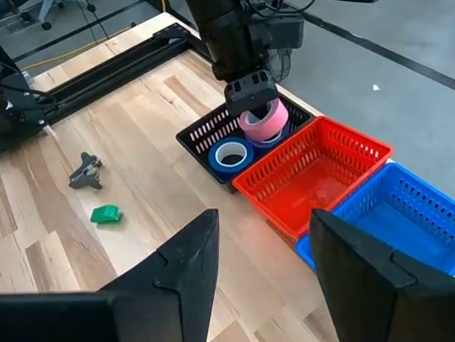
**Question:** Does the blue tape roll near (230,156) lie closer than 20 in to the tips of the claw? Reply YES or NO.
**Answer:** YES.

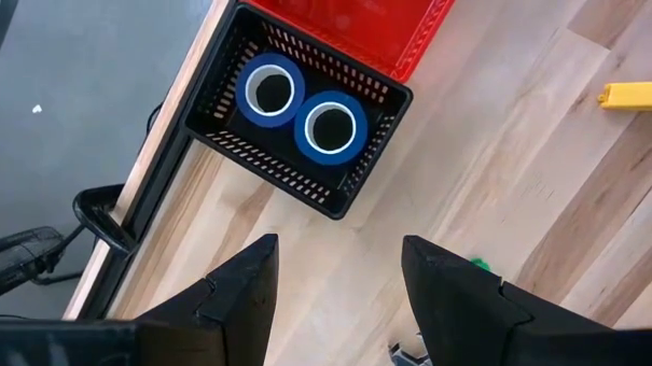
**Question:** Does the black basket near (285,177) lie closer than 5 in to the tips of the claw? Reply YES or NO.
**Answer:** NO.

